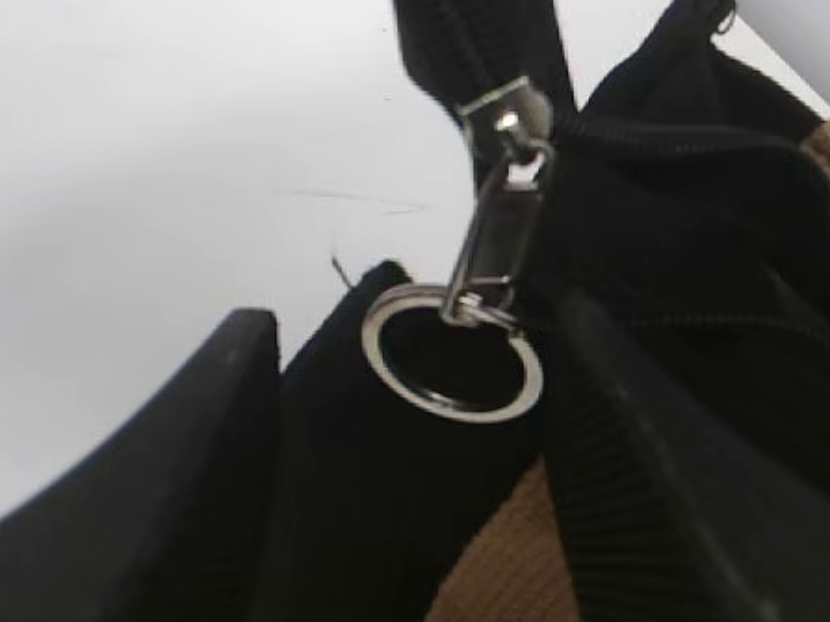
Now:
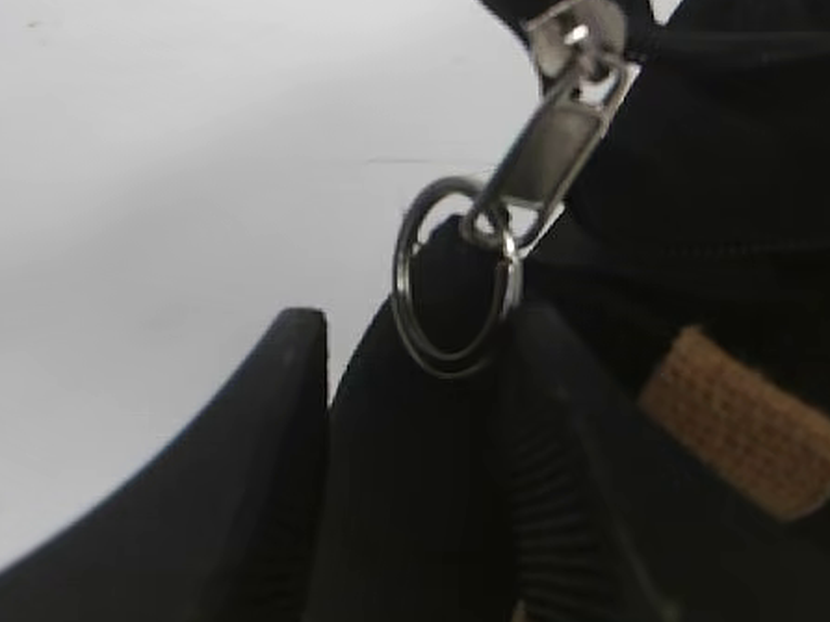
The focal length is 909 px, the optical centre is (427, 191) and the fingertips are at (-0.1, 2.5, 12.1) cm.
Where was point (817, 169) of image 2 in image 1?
[726, 248]
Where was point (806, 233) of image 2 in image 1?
[712, 306]
